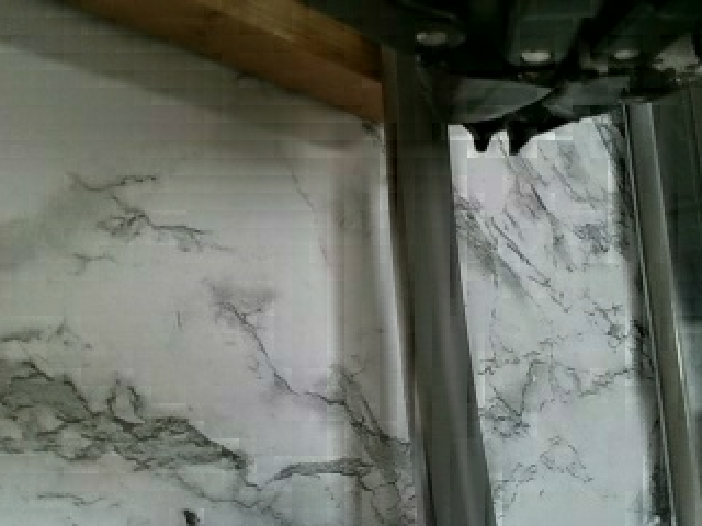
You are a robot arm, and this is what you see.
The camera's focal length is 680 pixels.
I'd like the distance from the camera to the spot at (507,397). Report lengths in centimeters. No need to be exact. 24 cm
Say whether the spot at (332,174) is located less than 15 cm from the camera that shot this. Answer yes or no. no
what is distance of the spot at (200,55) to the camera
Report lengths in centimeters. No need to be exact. 17 cm
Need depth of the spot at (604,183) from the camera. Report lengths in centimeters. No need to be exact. 31 cm
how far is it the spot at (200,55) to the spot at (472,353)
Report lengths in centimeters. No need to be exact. 13 cm
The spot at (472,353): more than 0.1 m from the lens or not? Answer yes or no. yes
